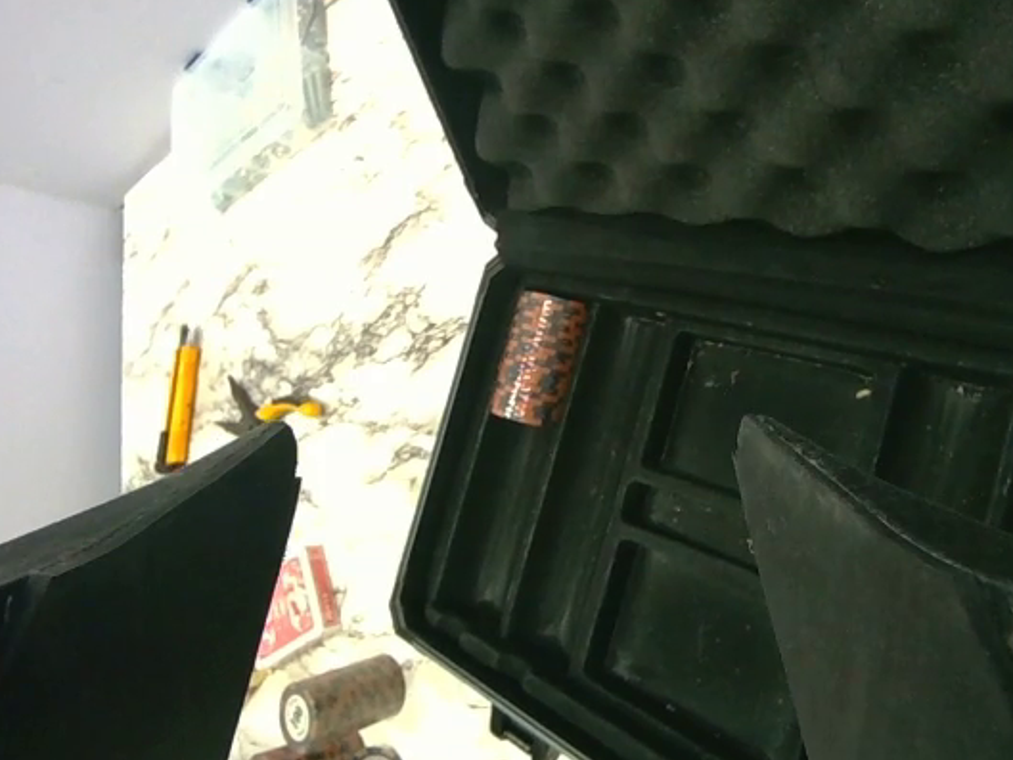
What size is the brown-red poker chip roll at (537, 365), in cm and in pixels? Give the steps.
Real span ≈ 6.6 cm
Edges: (523, 423), (555, 297)
Span in the image = √((555 − 523)² + (423 − 297)²) = 130 px
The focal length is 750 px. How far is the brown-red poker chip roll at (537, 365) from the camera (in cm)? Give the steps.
Distance = focal length × real span / span in the image = 750 × 6.6 / 130 = 38.1 cm
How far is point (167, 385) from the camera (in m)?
0.762
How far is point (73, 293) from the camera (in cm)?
87.0
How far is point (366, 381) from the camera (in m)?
0.549
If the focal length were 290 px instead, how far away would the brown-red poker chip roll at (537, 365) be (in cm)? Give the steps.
Distance = focal length × real span / span in the image = 290 × 6.6 / 130 = 14.7 cm
